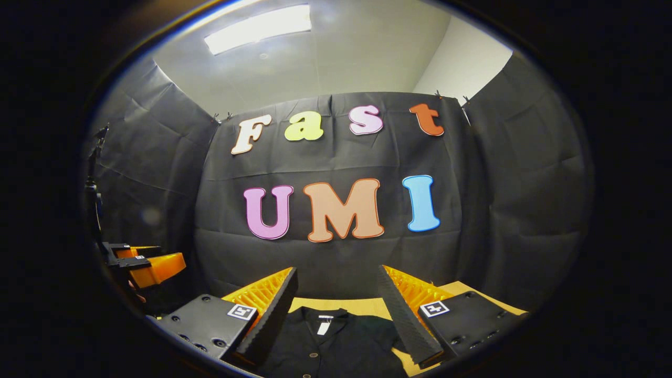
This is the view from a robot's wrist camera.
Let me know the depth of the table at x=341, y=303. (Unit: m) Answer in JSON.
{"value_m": 0.676}
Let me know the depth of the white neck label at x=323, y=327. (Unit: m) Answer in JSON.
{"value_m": 0.456}
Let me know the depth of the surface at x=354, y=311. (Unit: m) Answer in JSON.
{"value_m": 0.595}
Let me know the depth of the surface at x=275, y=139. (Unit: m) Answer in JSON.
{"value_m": 0.912}
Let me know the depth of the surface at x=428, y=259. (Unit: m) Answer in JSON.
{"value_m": 0.681}
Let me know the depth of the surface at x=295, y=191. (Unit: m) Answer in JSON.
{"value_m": 0.824}
